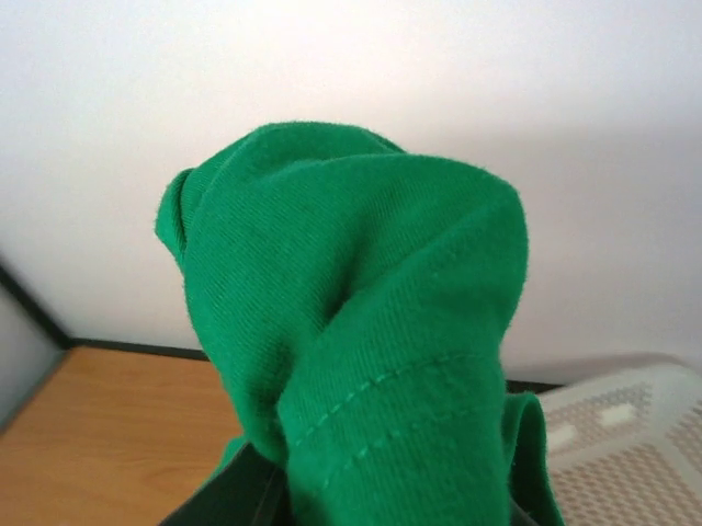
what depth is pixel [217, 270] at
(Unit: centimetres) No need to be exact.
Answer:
~8 centimetres
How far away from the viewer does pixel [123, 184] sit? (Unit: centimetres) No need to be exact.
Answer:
~57 centimetres
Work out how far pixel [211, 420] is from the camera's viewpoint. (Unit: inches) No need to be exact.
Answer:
~26 inches
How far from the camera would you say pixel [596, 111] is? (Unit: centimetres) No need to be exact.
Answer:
~37 centimetres
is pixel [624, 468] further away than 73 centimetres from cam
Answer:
No
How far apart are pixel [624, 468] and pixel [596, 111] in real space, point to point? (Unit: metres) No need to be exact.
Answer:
~0.44 metres
